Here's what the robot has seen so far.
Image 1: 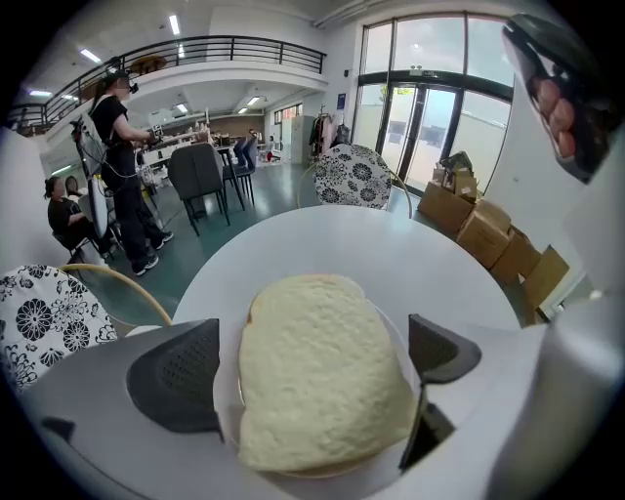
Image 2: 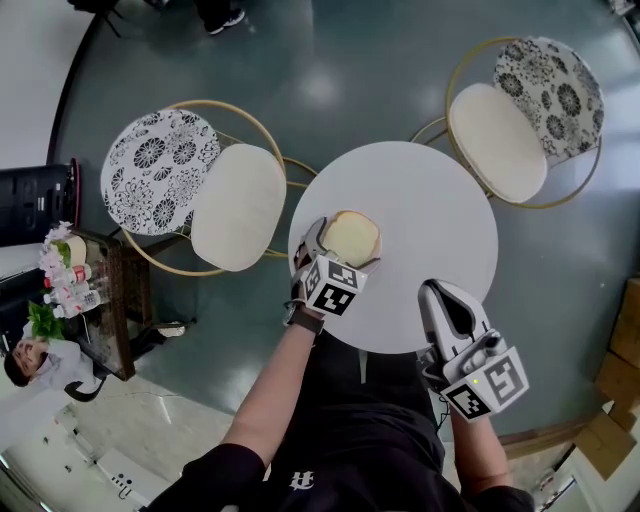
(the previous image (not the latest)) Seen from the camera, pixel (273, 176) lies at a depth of 9.8 ft.
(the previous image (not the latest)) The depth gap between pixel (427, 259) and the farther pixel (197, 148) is 1.8 ft.
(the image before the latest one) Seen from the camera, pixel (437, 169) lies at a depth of 5.9 ft.
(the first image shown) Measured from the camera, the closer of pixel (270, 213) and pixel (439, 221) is pixel (270, 213).
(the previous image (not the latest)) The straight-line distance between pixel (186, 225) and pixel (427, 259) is 6.9 ft.
